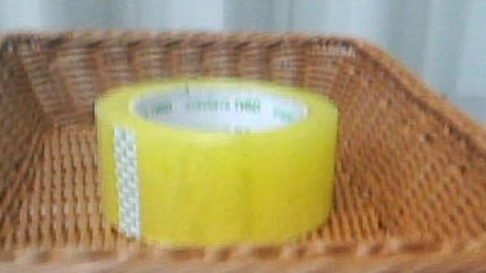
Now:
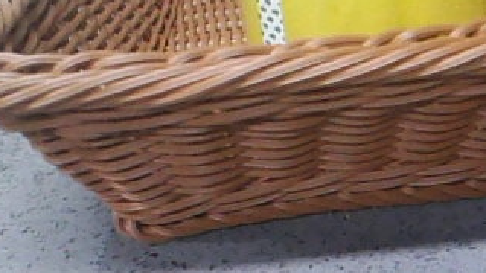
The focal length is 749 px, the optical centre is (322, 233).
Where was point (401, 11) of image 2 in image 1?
[249, 205]
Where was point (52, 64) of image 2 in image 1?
out of view
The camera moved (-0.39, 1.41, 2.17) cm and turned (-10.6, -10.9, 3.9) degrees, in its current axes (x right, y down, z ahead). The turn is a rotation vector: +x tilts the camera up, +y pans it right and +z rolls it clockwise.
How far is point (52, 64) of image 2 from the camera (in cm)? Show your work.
Match in image 1: out of view, so can't triangulate
Depth by eye ≈ 18.3 cm
